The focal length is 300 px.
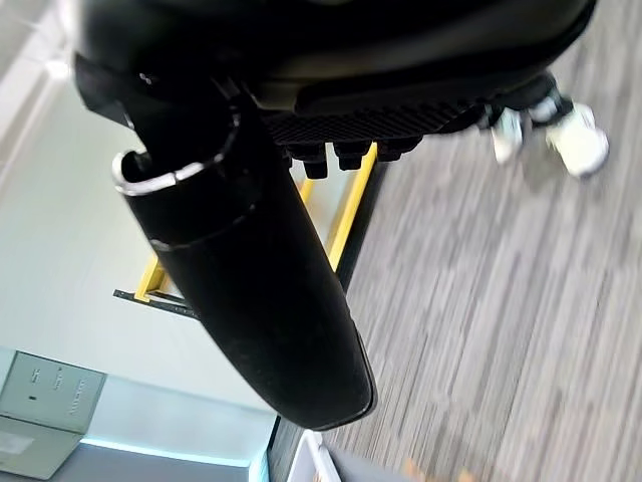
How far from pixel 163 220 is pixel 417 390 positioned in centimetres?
123.5

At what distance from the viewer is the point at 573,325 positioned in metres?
0.702

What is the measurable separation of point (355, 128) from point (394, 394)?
1315mm

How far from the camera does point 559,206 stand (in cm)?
84.3

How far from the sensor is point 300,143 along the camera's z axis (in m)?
0.099

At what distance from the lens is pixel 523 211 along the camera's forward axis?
0.946 metres

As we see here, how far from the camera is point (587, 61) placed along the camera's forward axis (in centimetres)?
89.0

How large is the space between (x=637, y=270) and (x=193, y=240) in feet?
2.856

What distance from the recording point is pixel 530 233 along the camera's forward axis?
904mm

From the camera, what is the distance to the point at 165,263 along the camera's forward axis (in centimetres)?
6.7

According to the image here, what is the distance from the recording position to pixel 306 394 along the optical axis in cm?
9.1

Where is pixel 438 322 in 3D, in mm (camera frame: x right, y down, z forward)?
(437, 263, 1117)

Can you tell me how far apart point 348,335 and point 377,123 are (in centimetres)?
6.2

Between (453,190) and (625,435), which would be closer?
(625,435)

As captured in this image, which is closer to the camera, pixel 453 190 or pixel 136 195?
pixel 136 195

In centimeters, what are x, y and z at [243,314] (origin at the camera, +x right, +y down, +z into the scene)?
(-1.9, 1.5, 7.3)

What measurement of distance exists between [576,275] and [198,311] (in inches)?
36.54

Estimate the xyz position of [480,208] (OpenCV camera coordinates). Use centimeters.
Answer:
(58.2, -15.6, 109.9)

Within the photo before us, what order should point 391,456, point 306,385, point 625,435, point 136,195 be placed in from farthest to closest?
point 391,456 > point 625,435 > point 306,385 > point 136,195

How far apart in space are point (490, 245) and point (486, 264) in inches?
2.66

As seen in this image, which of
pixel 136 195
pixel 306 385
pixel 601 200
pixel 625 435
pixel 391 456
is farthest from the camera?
pixel 391 456

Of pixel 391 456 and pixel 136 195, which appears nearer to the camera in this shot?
pixel 136 195

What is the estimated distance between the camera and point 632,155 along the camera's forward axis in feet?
2.287
